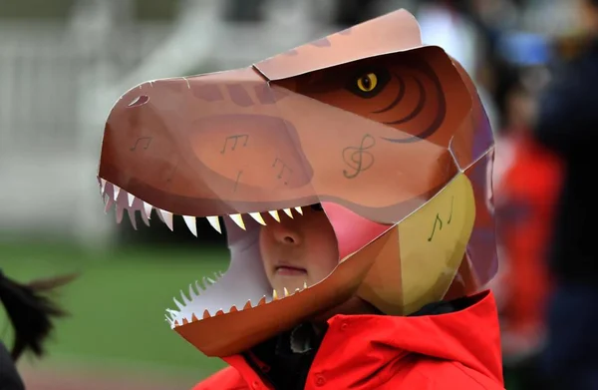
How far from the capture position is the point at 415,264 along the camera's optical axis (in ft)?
16.1

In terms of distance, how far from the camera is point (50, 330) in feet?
20.1

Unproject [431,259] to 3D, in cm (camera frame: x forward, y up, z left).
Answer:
(495, -14, -28)

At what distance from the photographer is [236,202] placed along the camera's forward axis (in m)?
4.67

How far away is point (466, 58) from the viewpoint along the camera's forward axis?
56.0 ft

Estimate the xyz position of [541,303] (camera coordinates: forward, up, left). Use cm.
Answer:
(1419, -66, -146)

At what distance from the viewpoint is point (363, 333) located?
4797 millimetres

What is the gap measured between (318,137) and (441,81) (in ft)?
1.16

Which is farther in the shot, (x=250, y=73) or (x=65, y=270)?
(x=65, y=270)

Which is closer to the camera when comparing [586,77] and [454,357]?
[454,357]

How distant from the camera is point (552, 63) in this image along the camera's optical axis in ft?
39.4

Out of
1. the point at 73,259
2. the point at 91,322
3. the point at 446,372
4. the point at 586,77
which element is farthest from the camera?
the point at 73,259

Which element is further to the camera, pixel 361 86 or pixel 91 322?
pixel 91 322

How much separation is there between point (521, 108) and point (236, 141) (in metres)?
11.4

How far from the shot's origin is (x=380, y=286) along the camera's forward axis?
4.87 meters

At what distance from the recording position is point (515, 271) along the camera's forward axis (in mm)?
15250

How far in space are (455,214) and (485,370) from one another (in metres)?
0.34

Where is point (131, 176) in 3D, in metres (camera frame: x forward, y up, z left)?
(4.68, 0.04, 0.33)

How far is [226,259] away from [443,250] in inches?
718

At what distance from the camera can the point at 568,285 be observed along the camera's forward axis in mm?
9453

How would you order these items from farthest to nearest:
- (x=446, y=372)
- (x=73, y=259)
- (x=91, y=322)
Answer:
(x=73, y=259) → (x=91, y=322) → (x=446, y=372)

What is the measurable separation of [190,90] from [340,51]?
0.39m

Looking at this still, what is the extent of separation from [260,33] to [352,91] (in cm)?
2132
